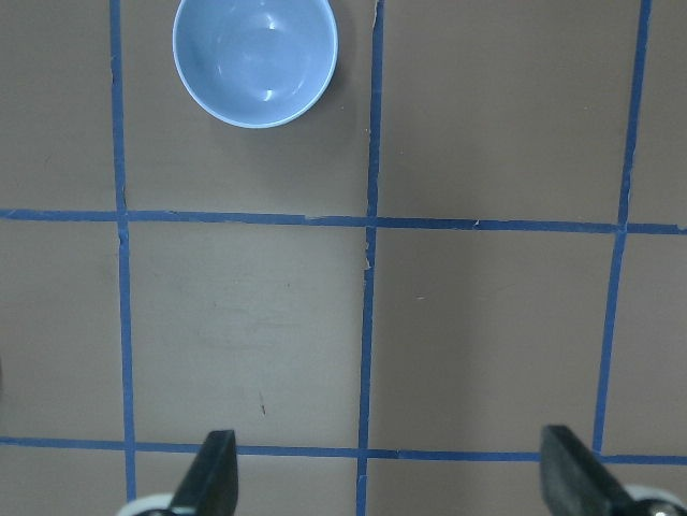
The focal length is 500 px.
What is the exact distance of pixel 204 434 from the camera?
51.9cm

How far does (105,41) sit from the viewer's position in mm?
448

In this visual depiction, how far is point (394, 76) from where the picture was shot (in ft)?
1.485

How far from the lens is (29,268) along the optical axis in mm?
490

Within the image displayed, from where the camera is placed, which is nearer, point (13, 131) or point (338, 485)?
point (13, 131)

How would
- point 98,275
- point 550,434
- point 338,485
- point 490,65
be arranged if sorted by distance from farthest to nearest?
point 338,485
point 98,275
point 490,65
point 550,434

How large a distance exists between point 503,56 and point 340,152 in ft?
0.553

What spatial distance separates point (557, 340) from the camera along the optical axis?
0.506 metres

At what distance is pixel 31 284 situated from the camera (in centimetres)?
49.3

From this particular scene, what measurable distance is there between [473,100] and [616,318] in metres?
0.259

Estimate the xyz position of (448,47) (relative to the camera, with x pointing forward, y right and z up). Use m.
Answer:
(0.447, 0.085, 0.186)

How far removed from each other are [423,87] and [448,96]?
24 millimetres

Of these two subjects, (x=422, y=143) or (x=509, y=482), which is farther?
(x=509, y=482)

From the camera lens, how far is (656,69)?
17.72 inches

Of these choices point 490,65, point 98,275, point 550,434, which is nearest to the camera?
point 550,434

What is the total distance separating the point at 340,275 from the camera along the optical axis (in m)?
0.489

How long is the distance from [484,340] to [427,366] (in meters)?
0.063

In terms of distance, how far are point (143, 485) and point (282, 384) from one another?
0.192 metres

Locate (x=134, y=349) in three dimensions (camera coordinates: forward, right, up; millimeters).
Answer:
(505, -219, -94)

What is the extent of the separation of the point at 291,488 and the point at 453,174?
0.364m

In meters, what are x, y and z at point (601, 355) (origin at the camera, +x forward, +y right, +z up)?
(0.510, 0.254, -0.101)

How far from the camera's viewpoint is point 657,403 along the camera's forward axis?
0.517 meters
